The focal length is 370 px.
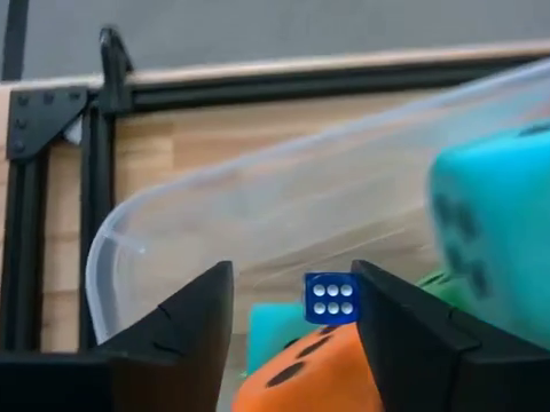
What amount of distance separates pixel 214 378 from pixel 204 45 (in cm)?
139.9

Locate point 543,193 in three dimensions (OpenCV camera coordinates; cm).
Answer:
(9.1, -0.4, 12.8)

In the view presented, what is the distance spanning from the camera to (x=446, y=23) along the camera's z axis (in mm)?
1413

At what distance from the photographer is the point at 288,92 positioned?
314 millimetres

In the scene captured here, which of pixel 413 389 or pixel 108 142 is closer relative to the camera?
pixel 413 389

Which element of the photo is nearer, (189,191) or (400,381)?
(400,381)

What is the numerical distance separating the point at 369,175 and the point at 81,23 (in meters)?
1.416

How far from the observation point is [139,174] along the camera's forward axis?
11.78 inches

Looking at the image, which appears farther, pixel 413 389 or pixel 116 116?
pixel 116 116

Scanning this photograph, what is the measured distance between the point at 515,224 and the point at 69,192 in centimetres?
29.5

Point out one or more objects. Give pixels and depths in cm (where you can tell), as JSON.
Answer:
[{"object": "clear plastic tub", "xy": [234, 212]}, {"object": "tiny blue die", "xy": [332, 299], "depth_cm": 10.1}]

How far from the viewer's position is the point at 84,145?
282 mm

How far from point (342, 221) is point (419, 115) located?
120mm

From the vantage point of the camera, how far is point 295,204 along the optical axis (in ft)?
0.983

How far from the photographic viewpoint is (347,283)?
10.3 centimetres

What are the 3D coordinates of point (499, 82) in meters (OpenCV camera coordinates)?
(0.195, -0.107, 0.329)

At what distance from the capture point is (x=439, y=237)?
0.204 meters

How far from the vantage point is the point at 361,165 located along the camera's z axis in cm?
31.2
